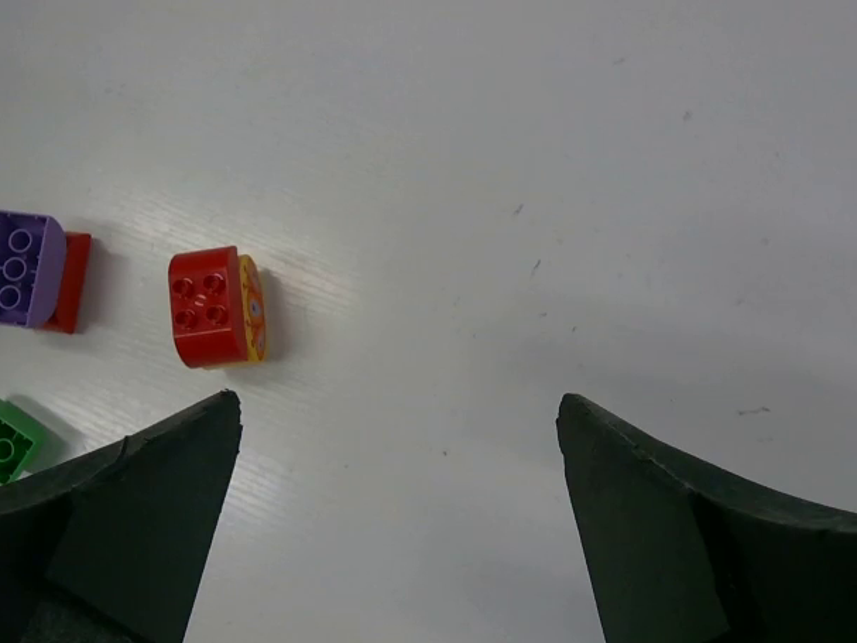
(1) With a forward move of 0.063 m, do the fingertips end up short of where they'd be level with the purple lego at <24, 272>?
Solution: yes
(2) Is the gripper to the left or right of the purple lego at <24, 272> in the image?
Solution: right
